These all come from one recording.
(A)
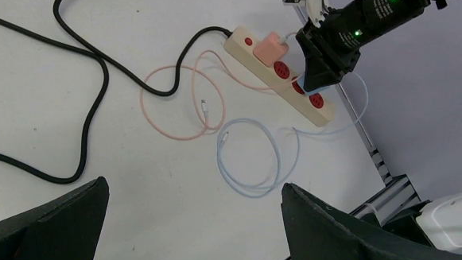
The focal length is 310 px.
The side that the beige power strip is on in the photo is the right.
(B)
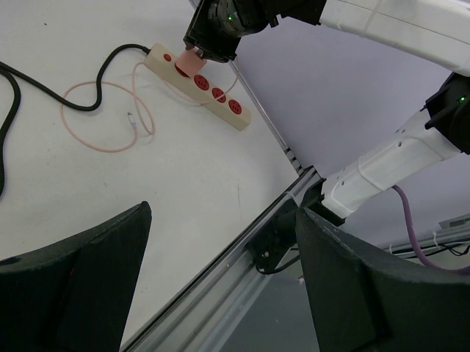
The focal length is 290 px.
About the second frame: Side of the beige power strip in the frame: left.
